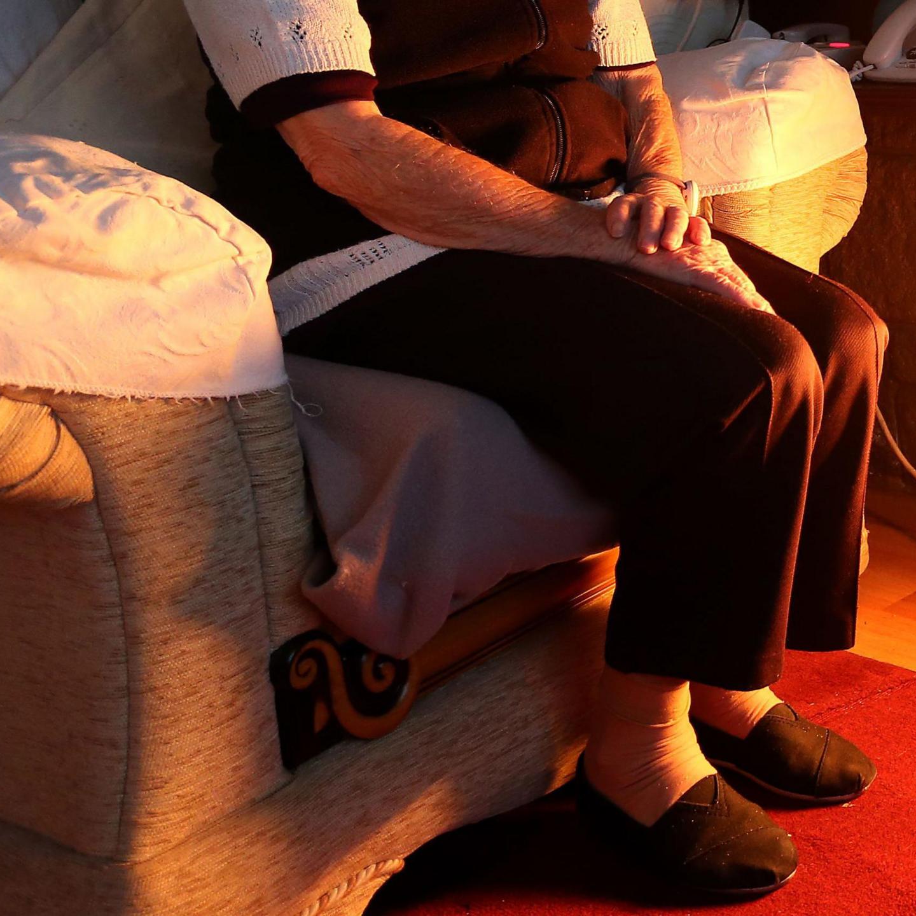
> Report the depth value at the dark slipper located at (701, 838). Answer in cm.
185.2 centimetres
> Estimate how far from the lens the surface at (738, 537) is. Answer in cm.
175.3 centimetres
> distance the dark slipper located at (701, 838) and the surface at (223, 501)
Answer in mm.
515 millimetres
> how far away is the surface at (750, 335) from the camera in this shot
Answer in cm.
176.7 centimetres
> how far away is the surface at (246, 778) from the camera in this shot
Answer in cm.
166.4 centimetres
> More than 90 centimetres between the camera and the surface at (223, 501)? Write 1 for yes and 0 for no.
1
